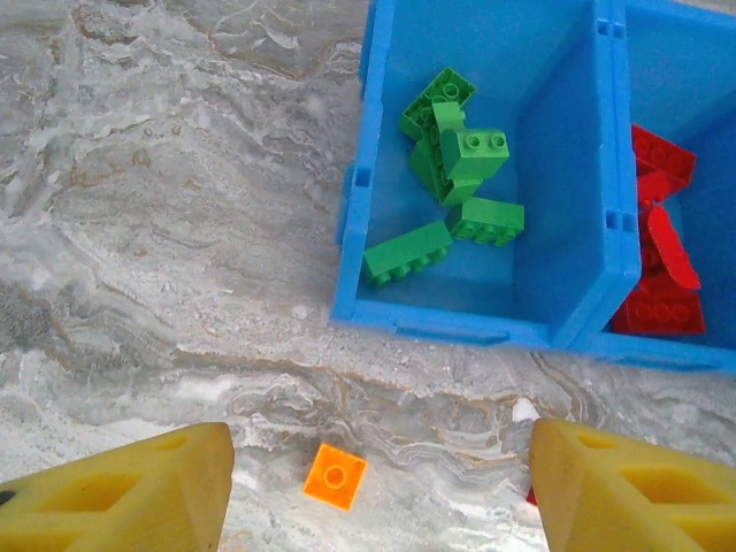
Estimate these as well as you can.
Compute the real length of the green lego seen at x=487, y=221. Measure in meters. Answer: 0.055 meters end to end.
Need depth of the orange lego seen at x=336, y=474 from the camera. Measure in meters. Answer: 0.282 meters, roughly.
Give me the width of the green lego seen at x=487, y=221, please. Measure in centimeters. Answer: roughly 3.4 centimeters
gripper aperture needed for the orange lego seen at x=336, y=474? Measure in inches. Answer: That'd be about 1.2 inches.
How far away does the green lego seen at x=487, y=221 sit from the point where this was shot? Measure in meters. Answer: Looks like 0.326 meters.
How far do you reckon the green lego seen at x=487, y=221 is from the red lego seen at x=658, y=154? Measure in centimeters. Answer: approx 18.1 centimeters
